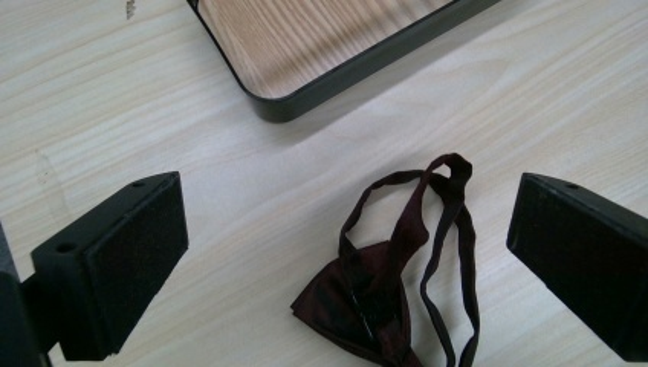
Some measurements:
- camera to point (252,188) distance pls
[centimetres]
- Estimated at 18.4 centimetres.
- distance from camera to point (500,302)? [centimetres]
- It's about 17.3 centimetres away.
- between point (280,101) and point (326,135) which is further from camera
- Point (326,135) is further away.
